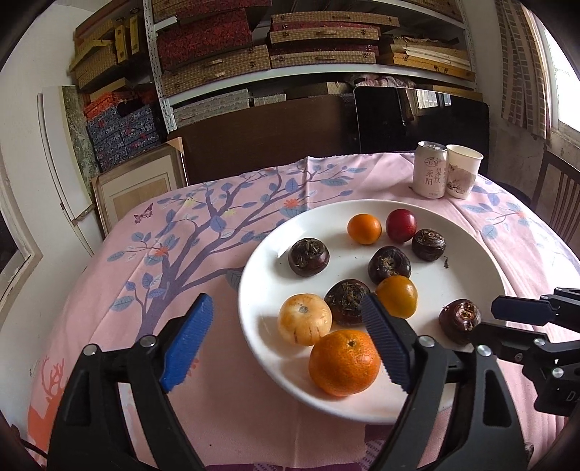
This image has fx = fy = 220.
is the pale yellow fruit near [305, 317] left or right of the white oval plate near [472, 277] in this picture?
left

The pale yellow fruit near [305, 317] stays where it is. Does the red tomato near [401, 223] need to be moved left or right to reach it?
left

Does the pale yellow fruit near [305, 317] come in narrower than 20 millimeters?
no

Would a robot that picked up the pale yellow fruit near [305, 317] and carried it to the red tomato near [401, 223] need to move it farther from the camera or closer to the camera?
farther

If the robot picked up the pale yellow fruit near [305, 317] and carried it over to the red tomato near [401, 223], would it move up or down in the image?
up

